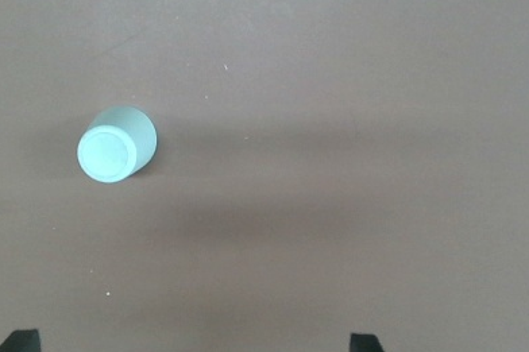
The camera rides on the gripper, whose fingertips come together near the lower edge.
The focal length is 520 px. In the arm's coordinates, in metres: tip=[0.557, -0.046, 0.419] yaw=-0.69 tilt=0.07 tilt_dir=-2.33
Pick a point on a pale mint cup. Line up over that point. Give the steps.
Pale mint cup: at (118, 144)
Where the gripper would land: (223, 141)
Offset right in the picture ≈ -0.097 m
Offset up in the picture ≈ 0.011 m
Picture right, in the arm's axes = (cos(yaw), sin(yaw)) = (cos(-0.69), sin(-0.69)) = (0.771, -0.637)
Picture up, in the arm's axes = (-sin(yaw), cos(yaw)) = (0.637, 0.771)
Move = offset right · picture right + offset up · picture up = -0.097 · (0.771, -0.637) + 0.011 · (0.637, 0.771) = (-0.068, 0.070) m
Target = tip + move = (0.557, -0.046) + (-0.068, 0.070) = (0.489, 0.024) m
Length of the move = √((-0.068)² + 0.070²) = 0.098 m
Lined up before the move (within 0.02 m)? 0.098 ≥ 0.02, so no
